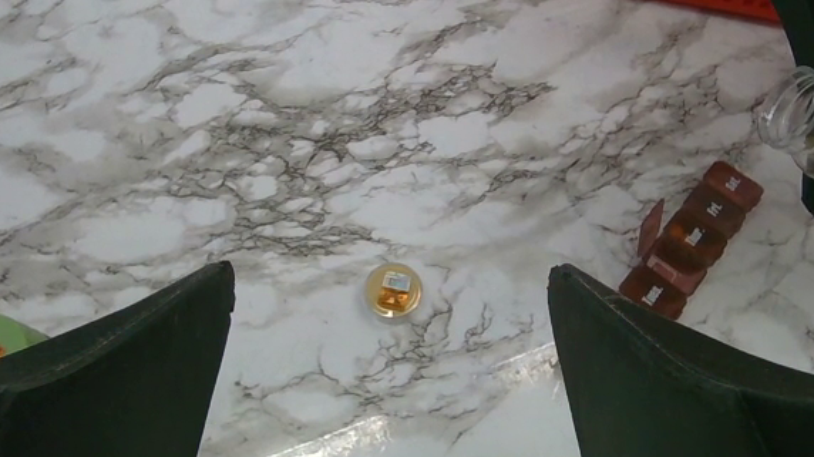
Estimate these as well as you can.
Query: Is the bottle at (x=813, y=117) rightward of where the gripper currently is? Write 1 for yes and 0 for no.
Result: 1
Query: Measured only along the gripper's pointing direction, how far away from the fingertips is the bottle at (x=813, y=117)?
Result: 9.9 cm
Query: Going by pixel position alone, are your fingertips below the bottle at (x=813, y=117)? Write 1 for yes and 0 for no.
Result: 1
